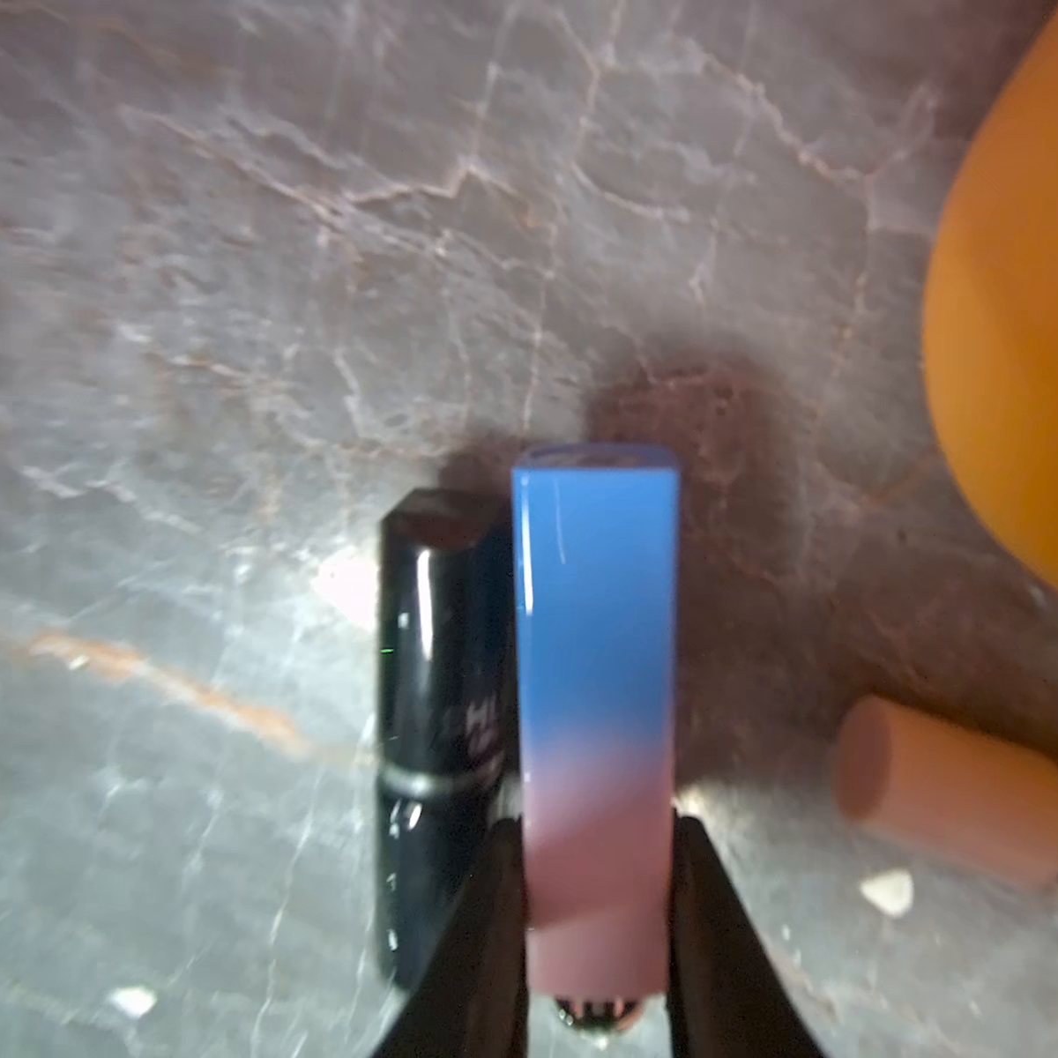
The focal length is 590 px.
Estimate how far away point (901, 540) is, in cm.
9.3
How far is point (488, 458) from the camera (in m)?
0.097
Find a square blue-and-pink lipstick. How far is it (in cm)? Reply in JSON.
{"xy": [597, 641], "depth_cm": 7.1}
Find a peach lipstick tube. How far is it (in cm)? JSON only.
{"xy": [1041, 824], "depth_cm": 8.3}
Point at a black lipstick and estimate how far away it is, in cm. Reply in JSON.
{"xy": [435, 696], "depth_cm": 8.5}
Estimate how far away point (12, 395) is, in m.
0.103
